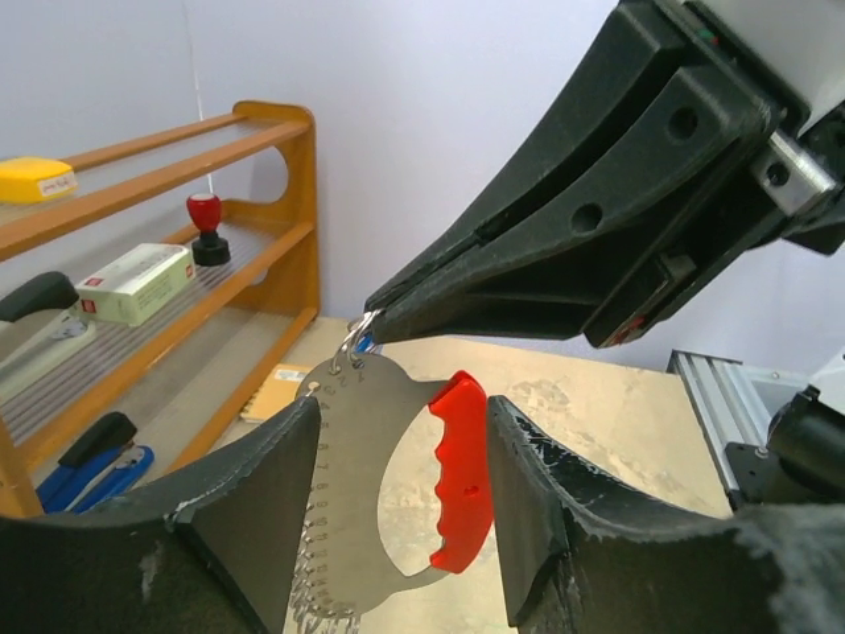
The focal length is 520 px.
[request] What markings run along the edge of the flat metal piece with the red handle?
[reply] A row of numbers
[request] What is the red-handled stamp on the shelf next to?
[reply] The red-handled stamp is next to a pale green and white box on the shelf.
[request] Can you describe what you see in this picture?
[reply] A black gripper is holding a flat metal tool with a red grip by a hook at its corner, above a light tabletop with a wooden shelf of small items on the left and a plain pale wall behind.
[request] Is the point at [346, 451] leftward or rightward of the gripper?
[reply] left
